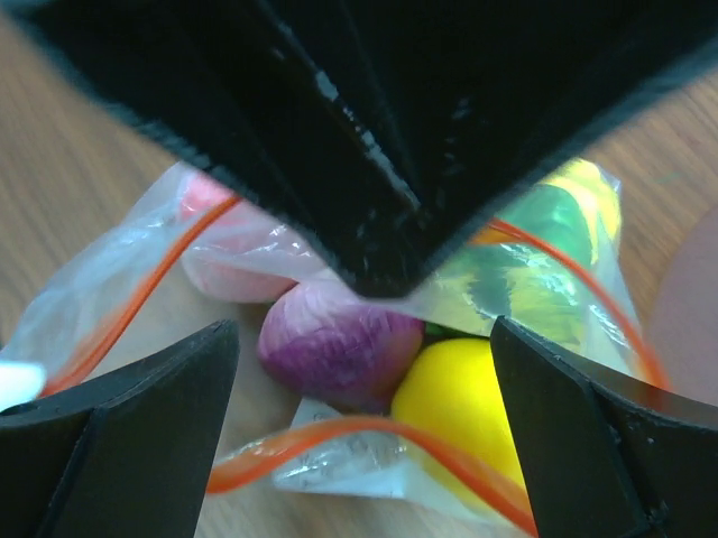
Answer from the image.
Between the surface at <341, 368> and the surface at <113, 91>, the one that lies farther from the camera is the surface at <341, 368>.
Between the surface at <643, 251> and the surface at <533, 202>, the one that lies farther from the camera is the surface at <643, 251>.
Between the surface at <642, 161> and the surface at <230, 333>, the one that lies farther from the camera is the surface at <642, 161>.
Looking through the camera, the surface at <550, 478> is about 4.1 inches away.
